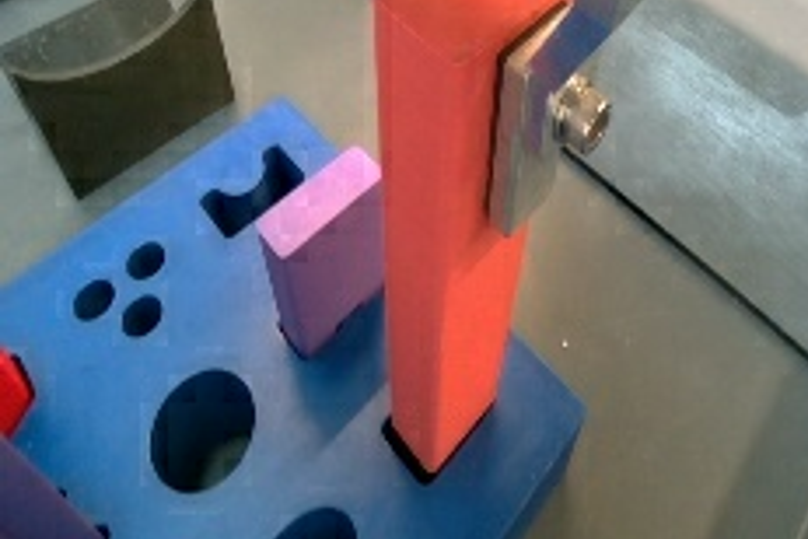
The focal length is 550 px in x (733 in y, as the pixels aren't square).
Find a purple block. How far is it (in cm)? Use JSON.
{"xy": [323, 243], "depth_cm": 22.2}
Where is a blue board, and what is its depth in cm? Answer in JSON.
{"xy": [155, 348], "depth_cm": 24.7}
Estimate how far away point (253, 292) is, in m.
0.26
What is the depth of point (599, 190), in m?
0.37
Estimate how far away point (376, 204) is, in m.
0.24
